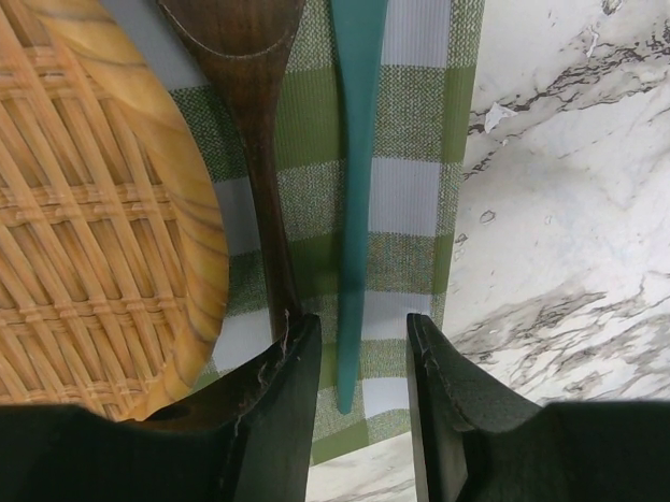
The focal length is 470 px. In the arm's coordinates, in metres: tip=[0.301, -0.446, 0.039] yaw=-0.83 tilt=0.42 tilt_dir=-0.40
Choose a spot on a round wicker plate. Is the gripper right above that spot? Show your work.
Round wicker plate: at (77, 257)
Where the gripper would land: (356, 304)
Error right in the picture ≈ -0.066 m
Error up in the picture ≈ 0.045 m
Picture right, in the arm's axes = (cos(yaw), sin(yaw)) = (cos(-0.83), sin(-0.83)) = (0.675, -0.738)
Picture up, in the arm's axes = (-sin(yaw), cos(yaw)) = (0.738, 0.675)
Move = error right × picture right + error up × picture up = -0.066 × (0.675, -0.738) + 0.045 × (0.738, 0.675) = (-0.011, 0.079) m
Goal = tip + move = (0.301, -0.446) + (-0.011, 0.079) = (0.290, -0.367) m
Distance to move = √((-0.011)² + 0.079²) = 0.080 m
Lined up (within 0.02 m)? 0.080 ≥ 0.02, so no
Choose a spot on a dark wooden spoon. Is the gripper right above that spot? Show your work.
Dark wooden spoon: at (237, 32)
Where the gripper would land: (356, 304)
Error right in the picture ≈ -0.022 m
Error up in the picture ≈ 0.087 m
Picture right, in the arm's axes = (cos(yaw), sin(yaw)) = (cos(-0.83), sin(-0.83)) = (0.675, -0.738)
Picture up, in the arm's axes = (-sin(yaw), cos(yaw)) = (0.738, 0.675)
Move = error right × picture right + error up × picture up = -0.022 × (0.675, -0.738) + 0.087 × (0.738, 0.675) = (0.049, 0.075) m
Goal = tip + move = (0.301, -0.446) + (0.049, 0.075) = (0.350, -0.371) m
Distance to move = √(0.049² + 0.075²) = 0.090 m
Lined up (within 0.02 m)? 0.090 ≥ 0.02, so no
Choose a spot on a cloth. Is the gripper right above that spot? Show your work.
Cloth: at (432, 26)
Where the gripper would land: (356, 304)
Error right in the picture ≈ 0.020 m
Error up in the picture ≈ 0.084 m
Picture right, in the arm's axes = (cos(yaw), sin(yaw)) = (cos(-0.83), sin(-0.83)) = (0.675, -0.738)
Picture up, in the arm's axes = (-sin(yaw), cos(yaw)) = (0.738, 0.675)
Move = error right × picture right + error up × picture up = 0.020 × (0.675, -0.738) + 0.084 × (0.738, 0.675) = (0.075, 0.042) m
Goal = tip + move = (0.301, -0.446) + (0.075, 0.042) = (0.376, -0.404) m
Distance to move = √(0.075² + 0.042²) = 0.086 m
Lined up (within 0.02 m)? 0.086 ≥ 0.02, so no
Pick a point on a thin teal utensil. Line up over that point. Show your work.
Thin teal utensil: at (359, 20)
Where the gripper would land: (356, 304)
Error right in the picture ≈ 0.004 m
Error up in the picture ≈ 0.086 m
Picture right, in the arm's axes = (cos(yaw), sin(yaw)) = (cos(-0.83), sin(-0.83)) = (0.675, -0.738)
Picture up, in the arm's axes = (-sin(yaw), cos(yaw)) = (0.738, 0.675)
Move = error right × picture right + error up × picture up = 0.004 × (0.675, -0.738) + 0.086 × (0.738, 0.675) = (0.066, 0.055) m
Goal = tip + move = (0.301, -0.446) + (0.066, 0.055) = (0.367, -0.391) m
Distance to move = √(0.066² + 0.055²) = 0.086 m
Lined up before the move (within 0.02 m)? 0.086 ≥ 0.02, so no
